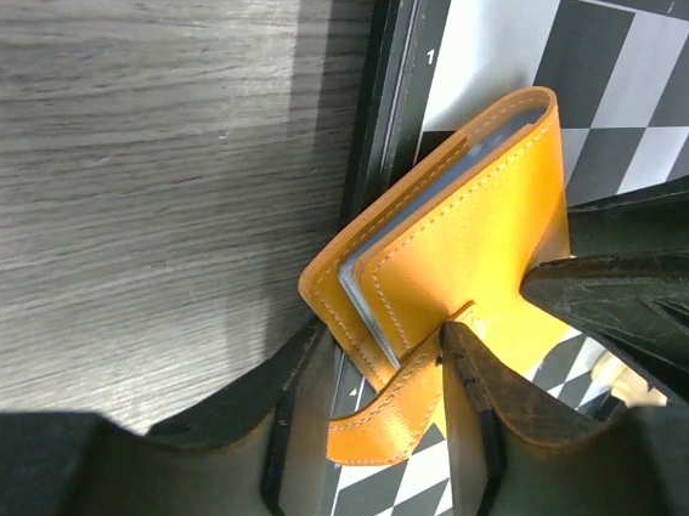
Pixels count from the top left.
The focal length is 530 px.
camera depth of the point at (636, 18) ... 14.6 cm
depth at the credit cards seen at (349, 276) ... 12.3 cm
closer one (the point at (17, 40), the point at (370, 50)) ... The point at (17, 40)
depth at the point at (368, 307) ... 12.8 cm
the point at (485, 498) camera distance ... 7.2 cm
